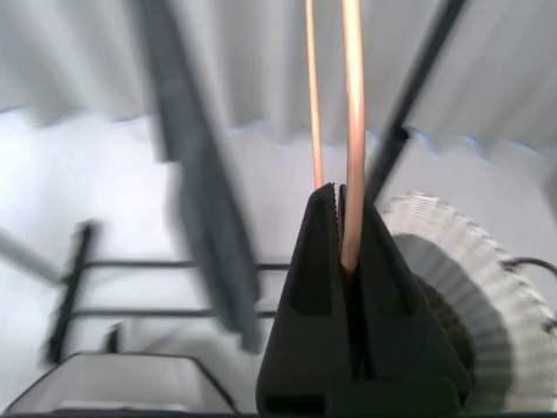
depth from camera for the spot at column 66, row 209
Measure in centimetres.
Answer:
Around 122.8 centimetres.
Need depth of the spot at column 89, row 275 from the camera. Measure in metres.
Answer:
About 1.132 metres from the camera.
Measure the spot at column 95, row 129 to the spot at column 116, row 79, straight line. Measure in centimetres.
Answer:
Close to 22.8 centimetres.
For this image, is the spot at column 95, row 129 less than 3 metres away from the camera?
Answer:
yep
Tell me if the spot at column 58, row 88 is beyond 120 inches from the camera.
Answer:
nope
